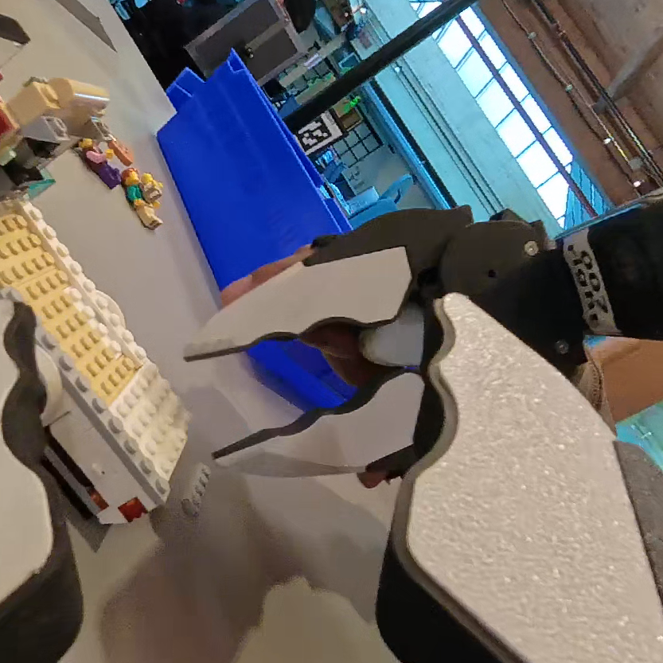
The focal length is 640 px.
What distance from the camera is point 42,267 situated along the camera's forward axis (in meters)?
0.21

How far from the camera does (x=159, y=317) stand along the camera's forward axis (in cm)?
34.5

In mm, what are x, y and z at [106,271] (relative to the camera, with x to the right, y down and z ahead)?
(-117, -30, 312)

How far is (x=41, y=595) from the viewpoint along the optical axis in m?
0.07

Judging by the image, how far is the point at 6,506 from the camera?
0.07m

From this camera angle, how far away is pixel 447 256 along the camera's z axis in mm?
255

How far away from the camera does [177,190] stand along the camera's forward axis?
1.794ft

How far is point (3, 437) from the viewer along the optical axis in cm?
8.2

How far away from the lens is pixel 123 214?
0.39 metres

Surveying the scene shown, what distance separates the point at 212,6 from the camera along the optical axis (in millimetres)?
2252
